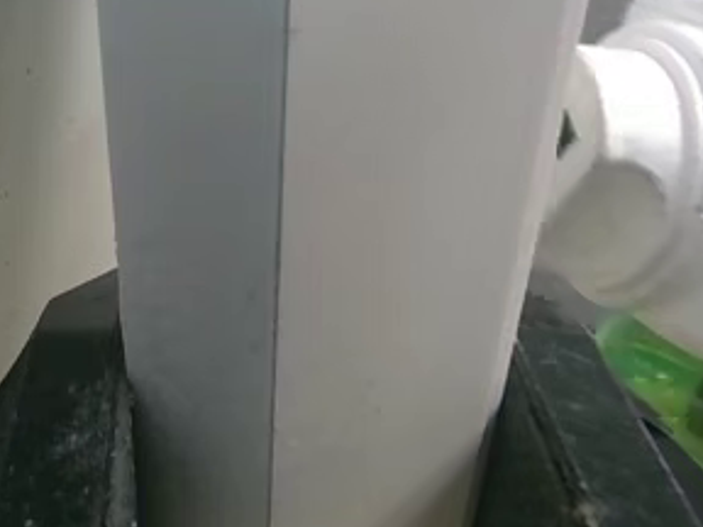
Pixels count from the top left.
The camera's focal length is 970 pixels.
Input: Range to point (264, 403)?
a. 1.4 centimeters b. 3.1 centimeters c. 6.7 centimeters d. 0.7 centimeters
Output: c.
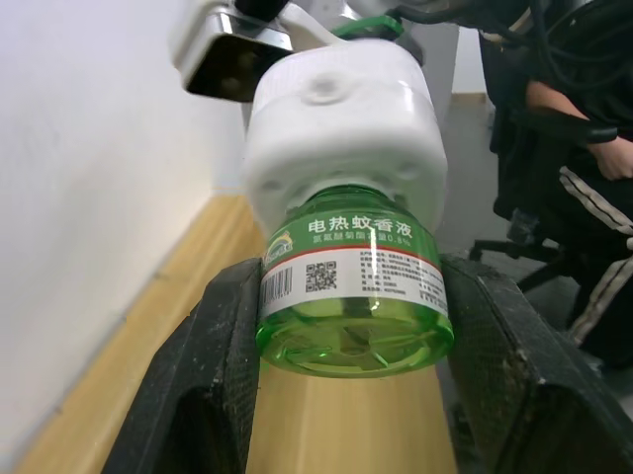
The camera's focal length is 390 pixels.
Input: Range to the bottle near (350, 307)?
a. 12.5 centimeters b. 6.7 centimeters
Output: b.
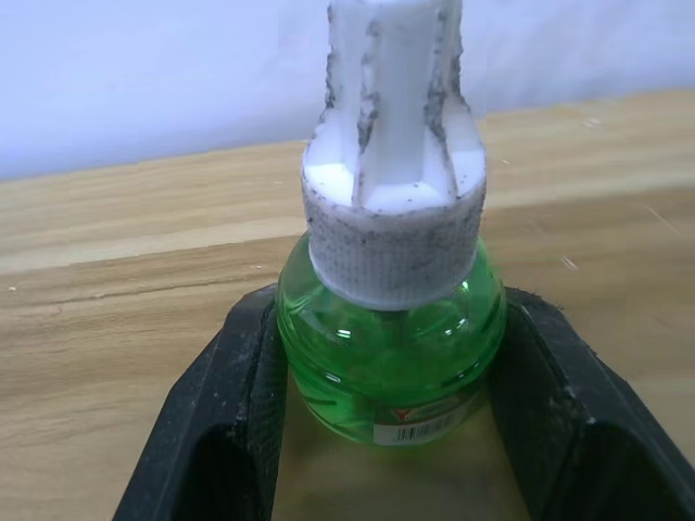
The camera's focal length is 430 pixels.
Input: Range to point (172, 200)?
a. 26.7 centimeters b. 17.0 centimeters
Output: b.
